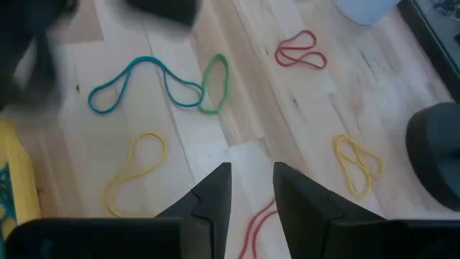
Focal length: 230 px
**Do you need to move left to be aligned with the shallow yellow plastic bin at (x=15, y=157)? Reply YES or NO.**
YES

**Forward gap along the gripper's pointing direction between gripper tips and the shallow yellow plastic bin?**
roughly 1.1 inches

